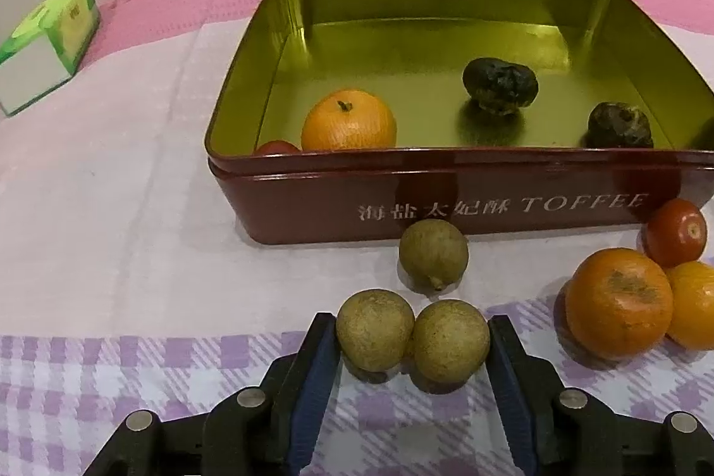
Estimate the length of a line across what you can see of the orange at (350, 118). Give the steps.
Actual size ≈ 3.8 cm
Endpoints: (304, 121), (394, 117)
Size in the image = √((394 − 304)² + (121 − 117)²) = 90 px
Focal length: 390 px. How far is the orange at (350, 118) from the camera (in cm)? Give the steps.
Distance = focal length × actual size / size in the image = 390 × 3.8 / 90 = 16.5 cm
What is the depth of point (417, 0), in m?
0.239
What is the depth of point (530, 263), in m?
0.155
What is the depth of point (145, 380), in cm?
12.0
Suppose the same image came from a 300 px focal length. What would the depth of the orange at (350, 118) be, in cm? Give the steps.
Distance = focal length × actual size / size in the image = 300 × 3.8 / 90 = 12.7 cm
